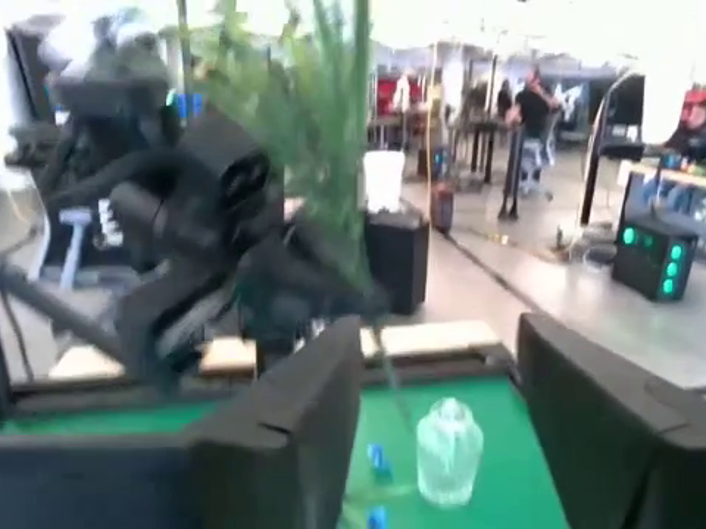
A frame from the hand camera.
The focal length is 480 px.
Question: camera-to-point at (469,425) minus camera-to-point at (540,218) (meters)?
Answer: -4.36 metres.

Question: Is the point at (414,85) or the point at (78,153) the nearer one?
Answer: The point at (78,153).

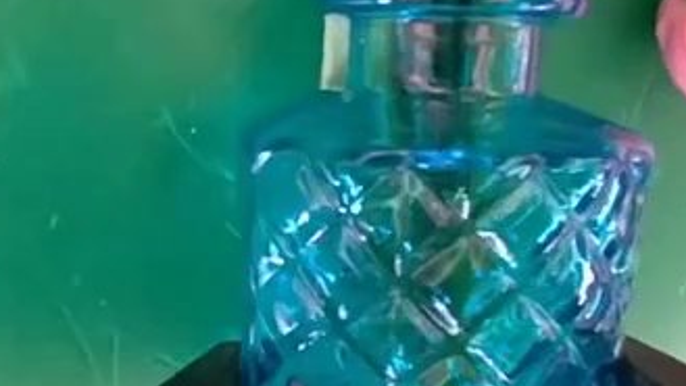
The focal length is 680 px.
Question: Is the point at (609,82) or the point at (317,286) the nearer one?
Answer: The point at (317,286).

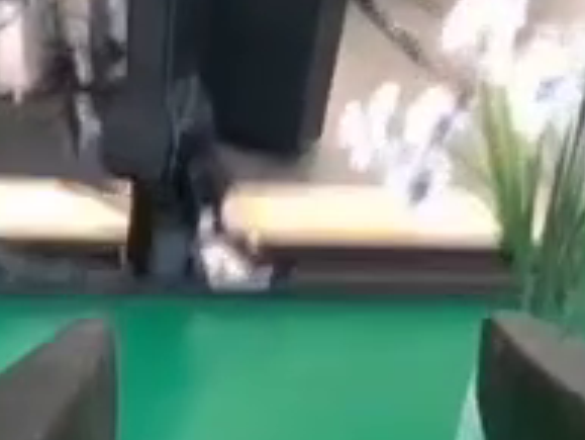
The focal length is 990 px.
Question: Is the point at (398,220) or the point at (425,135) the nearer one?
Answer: The point at (425,135).

